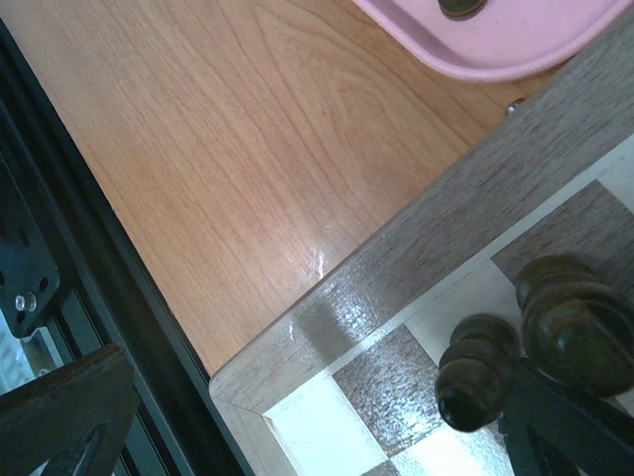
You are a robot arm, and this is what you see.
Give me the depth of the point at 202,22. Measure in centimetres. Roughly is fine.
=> 18 cm from the camera.
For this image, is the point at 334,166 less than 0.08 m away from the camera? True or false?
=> false
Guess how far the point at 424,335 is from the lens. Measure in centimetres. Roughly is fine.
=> Somewhere near 11 cm.
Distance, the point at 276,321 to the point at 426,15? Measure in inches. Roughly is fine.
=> Best guess: 5 in.
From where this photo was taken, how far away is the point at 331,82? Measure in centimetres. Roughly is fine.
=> Looks like 15 cm.
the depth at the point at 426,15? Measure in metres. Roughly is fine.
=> Depth: 0.13 m.
